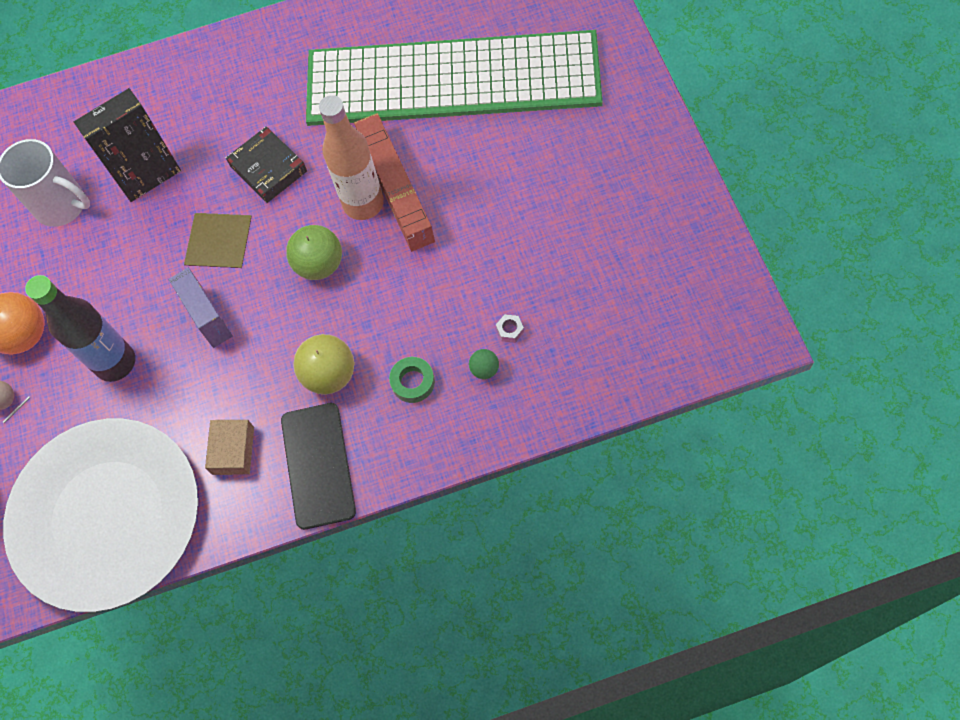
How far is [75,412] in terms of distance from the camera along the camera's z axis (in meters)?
1.45

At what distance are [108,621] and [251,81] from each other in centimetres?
126.1

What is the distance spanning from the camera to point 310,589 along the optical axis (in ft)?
7.53

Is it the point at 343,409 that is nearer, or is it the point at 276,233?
the point at 343,409

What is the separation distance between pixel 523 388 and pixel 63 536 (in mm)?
619

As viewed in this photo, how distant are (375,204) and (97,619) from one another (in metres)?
1.29

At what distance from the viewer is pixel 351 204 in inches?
58.73

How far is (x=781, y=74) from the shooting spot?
2699mm

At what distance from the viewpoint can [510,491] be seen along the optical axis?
2.34 m

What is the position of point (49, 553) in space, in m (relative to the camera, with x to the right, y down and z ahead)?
(-0.545, 0.245, 1.370)

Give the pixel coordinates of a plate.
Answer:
(100, 515)

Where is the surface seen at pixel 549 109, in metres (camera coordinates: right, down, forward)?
(0.101, -0.365, 1.575)

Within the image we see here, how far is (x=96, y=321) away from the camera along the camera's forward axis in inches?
53.13

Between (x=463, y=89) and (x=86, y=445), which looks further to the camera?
(x=463, y=89)

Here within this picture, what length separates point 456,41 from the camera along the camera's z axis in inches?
63.75

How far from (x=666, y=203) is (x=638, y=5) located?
4.885 ft

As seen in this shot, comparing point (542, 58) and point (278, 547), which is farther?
point (542, 58)

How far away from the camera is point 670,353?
1421mm
